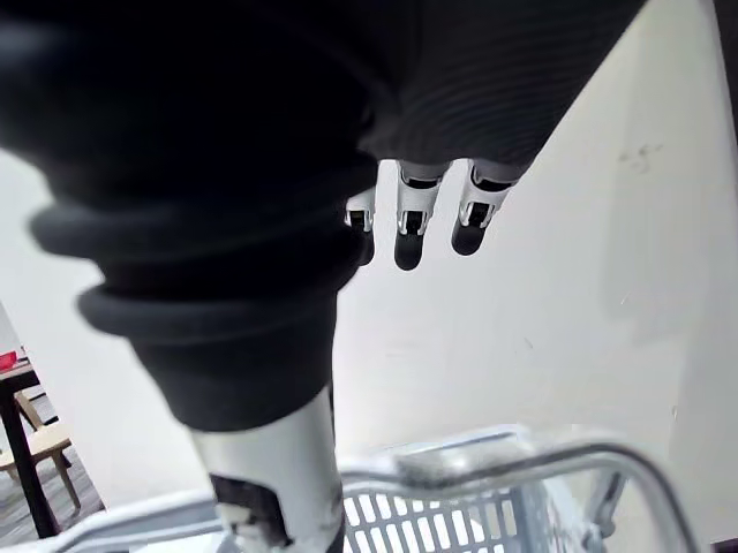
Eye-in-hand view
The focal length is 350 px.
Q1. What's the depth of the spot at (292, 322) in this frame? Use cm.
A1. Roughly 6.6 centimeters.

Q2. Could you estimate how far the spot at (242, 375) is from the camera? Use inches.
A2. Looks like 2.7 inches.

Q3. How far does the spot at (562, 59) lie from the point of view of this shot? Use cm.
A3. That's 6.5 centimeters.

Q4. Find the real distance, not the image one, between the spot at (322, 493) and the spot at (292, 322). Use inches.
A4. approx 2.1 inches

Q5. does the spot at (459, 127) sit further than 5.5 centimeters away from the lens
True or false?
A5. True

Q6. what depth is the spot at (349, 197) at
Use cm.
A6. Depth: 6.7 centimeters.

